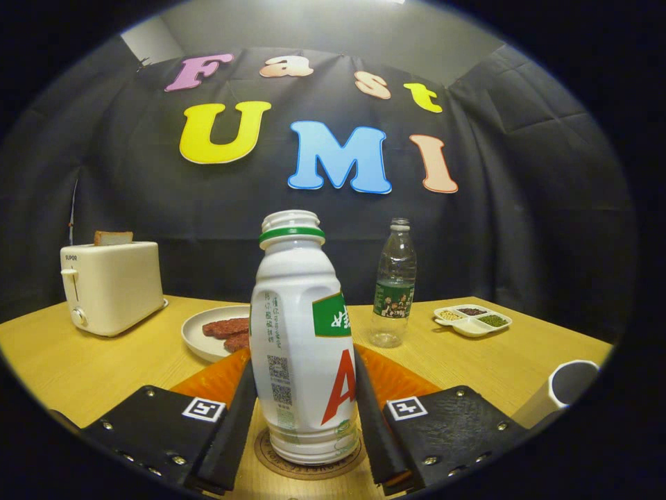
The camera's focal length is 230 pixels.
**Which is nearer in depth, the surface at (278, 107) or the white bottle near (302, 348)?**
the white bottle near (302, 348)

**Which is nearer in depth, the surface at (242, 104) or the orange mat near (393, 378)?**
the orange mat near (393, 378)

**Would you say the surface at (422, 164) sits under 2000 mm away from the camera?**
yes

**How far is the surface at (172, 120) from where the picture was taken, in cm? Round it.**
51 cm

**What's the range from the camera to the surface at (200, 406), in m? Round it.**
0.05 m

